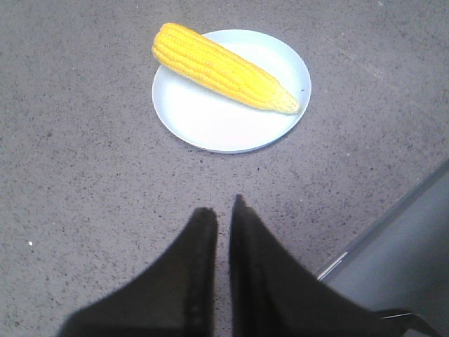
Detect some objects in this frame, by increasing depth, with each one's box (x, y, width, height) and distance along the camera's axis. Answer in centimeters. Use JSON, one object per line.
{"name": "yellow corn cob", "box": [152, 23, 148, 91], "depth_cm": 37.9}
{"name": "white plate", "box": [152, 29, 159, 124], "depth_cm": 39.5}

